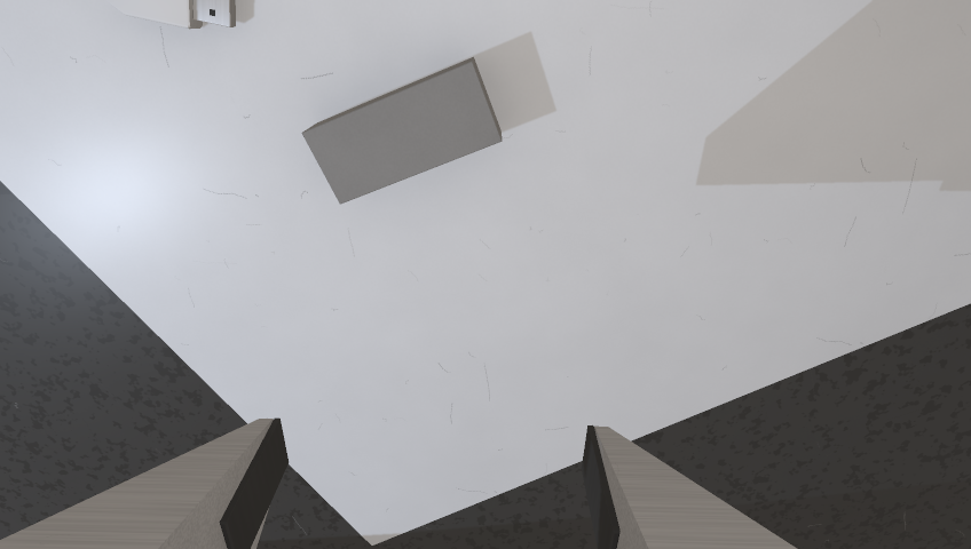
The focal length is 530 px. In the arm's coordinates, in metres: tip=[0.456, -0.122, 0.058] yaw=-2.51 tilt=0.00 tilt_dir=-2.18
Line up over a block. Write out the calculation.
Block: at (405, 132)
Where the gripper would land: (458, 252)
Error right in the picture: about -0.017 m
Error up in the picture: about 0.052 m
Picture right, in the arm's axes = (cos(yaw), sin(yaw)) = (cos(-2.51), sin(-2.51)) = (-0.807, -0.590)
Picture up, in the arm's axes = (-sin(yaw), cos(yaw)) = (0.590, -0.807)
Move = error right * picture right + error up * picture up = -0.017 * (-0.807, -0.590) + 0.052 * (0.590, -0.807) = (0.044, -0.032) m
New position = tip + move = (0.456, -0.122) + (0.044, -0.032) = (0.500, -0.154) m
Distance to move = sqrt(0.044^2 + (-0.032)^2) = 0.054 m
Lined up to begin with (within 0.02 m)? 0.054 >= 0.02, so no
